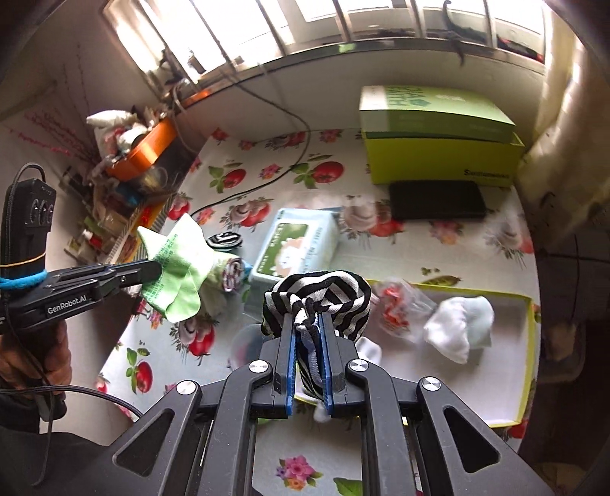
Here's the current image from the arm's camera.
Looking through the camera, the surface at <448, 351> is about 19.7 centimeters away.
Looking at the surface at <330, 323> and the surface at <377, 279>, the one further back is the surface at <377, 279>.
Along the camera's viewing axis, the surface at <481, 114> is 21.7 centimeters out.
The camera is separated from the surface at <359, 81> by 36.7 centimeters.
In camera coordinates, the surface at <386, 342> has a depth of 25.5 centimeters.
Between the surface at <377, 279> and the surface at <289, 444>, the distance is 25.0 centimeters.
